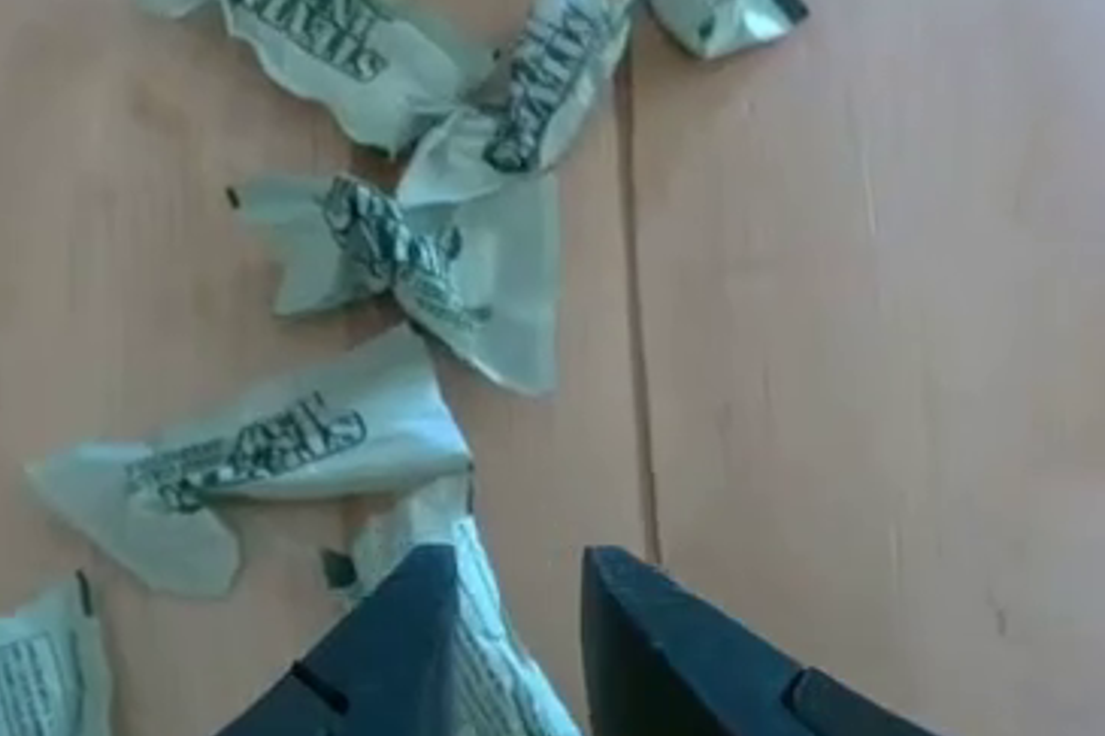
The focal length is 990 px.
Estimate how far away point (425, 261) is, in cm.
14.2
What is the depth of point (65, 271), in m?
0.15
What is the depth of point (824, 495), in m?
0.14
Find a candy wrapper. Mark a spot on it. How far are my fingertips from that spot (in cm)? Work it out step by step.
Where the fingertips would meet: at (540, 597), depth ≈ 10.9 cm
Candy wrapper: at (340, 431), depth ≈ 14.0 cm
Ahead = object depth − fingertip depth = 14.0 − 10.9 = 3.1 cm
Right of the fingertips ≈ -2.5 cm
Down from the fingertips ≈ -1.8 cm
Total distance = √(ahead² + right² + down²) = √(3.1² + (-2.5)² + (-1.8)²) = 4.4 cm
